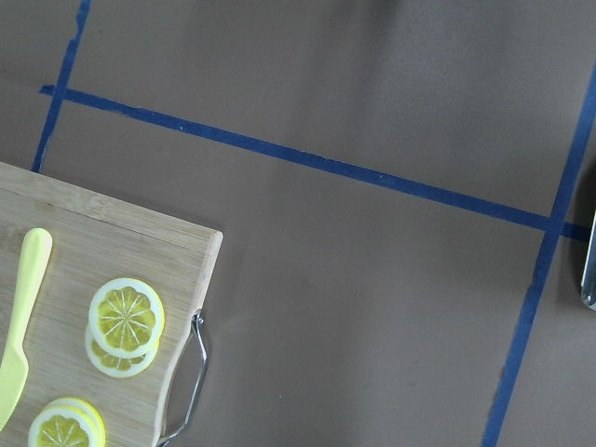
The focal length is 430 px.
(1) Quick sanity check: the spot at [212, 42] more than 80cm out from the camera?
1) No
2) Yes
Solution: 1) No
(2) Give me the range from the camera to the spot at [204, 118].
1) 23.1cm
2) 33.6cm
Solution: 2) 33.6cm
(3) Please report the distance between the lens and the spot at [97, 172].
1) 34.7cm
2) 21.9cm
Solution: 1) 34.7cm
(4) The spot at [346, 216] closer than 68cm to the lens?
1) No
2) Yes
Solution: 2) Yes
(5) What is the distance between the camera and the spot at [50, 330]?
1) 52.7cm
2) 33.0cm
Solution: 2) 33.0cm
(6) What is the Euclidean distance between the spot at [50, 330] and the spot at [346, 216]?
1) 11.6cm
2) 24.3cm
Solution: 2) 24.3cm
